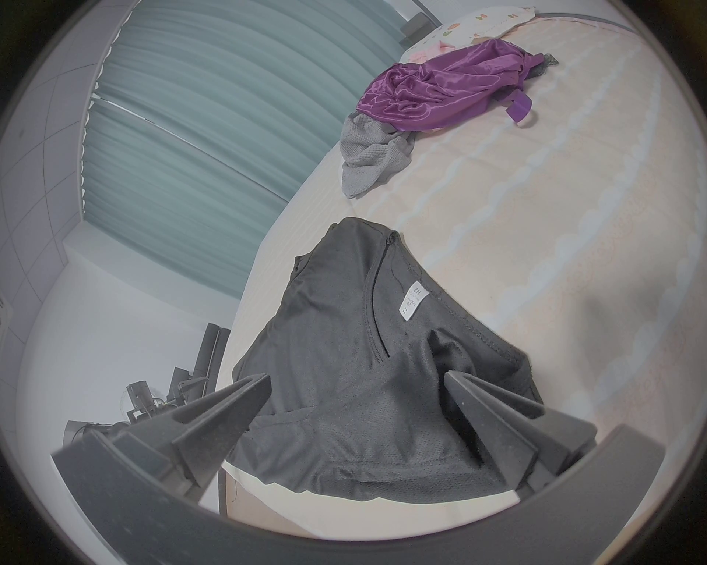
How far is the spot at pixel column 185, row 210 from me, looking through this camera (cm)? Around 141.2 centimeters.
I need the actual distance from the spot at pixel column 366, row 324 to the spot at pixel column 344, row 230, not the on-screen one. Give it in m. Around 0.158 meters.
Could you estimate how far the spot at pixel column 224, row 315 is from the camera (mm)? Around 2204 millimeters.
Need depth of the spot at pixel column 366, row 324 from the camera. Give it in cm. Around 19.2 centimeters.
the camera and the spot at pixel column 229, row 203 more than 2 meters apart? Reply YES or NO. NO.
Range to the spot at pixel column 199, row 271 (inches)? Around 78.0 inches.
